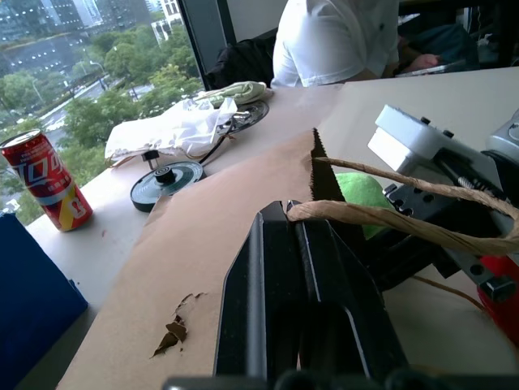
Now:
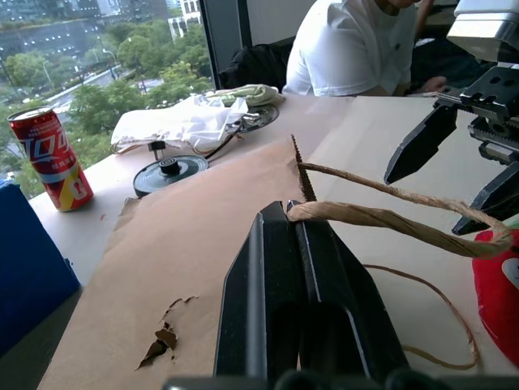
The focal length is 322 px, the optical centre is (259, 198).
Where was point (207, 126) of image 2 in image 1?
[198, 130]
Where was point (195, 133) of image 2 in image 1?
[187, 139]
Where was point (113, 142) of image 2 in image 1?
[106, 156]
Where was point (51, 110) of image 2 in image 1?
[41, 132]
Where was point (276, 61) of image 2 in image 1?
[261, 55]
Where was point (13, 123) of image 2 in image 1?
[4, 151]
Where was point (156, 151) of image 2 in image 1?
[150, 161]
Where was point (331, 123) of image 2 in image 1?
[321, 114]
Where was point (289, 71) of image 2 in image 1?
[276, 64]
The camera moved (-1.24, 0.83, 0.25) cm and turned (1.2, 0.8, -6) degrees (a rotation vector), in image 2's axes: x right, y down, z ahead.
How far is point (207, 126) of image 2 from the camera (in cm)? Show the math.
Match in image 1: (198, 130)
Lens distortion: small
Without the rotation = (198, 130) rotated by (-1.2, -0.8, 6) degrees = (201, 131)
Disparity in x = 201 - 207 = -6 px, too small to triangulate
Depth by eye ≈ 57.5 cm
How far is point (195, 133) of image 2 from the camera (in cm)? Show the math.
Match in image 1: (187, 139)
Lens distortion: small
Without the rotation = (187, 139) rotated by (-1.2, -0.8, 6) degrees = (189, 138)
Disparity in x = 189 - 195 = -6 px, too small to triangulate
Depth by eye ≈ 55.8 cm
